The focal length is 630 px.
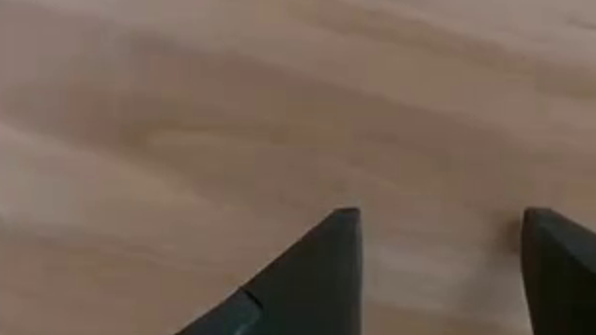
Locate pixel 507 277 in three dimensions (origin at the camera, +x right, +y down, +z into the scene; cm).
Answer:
(3.9, 2.0, 11.4)

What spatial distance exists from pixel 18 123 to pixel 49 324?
0.037 meters

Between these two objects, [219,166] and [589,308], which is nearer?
[589,308]

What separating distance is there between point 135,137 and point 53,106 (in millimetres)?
14

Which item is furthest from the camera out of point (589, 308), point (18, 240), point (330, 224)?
point (18, 240)

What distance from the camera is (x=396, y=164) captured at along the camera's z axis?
0.108m

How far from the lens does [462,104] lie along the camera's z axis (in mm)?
103

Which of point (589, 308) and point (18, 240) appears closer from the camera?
point (589, 308)

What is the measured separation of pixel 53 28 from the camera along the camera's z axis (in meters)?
0.105

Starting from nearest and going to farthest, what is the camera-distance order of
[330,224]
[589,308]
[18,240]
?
[589,308], [330,224], [18,240]

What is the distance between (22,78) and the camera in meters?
0.108

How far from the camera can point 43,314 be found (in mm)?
122

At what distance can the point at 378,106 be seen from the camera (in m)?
0.105

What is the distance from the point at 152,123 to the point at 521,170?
0.063m

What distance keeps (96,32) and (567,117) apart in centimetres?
7.8

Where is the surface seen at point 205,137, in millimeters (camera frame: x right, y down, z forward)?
(-15, -5, 109)

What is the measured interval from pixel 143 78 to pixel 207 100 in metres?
0.011

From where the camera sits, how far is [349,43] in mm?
102

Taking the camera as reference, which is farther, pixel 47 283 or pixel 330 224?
pixel 47 283

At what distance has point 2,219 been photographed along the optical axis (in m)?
0.116

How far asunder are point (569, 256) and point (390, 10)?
0.152 feet

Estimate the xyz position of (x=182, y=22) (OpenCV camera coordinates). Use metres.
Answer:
(-0.018, -0.023, 0.103)

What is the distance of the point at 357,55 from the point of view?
0.335ft
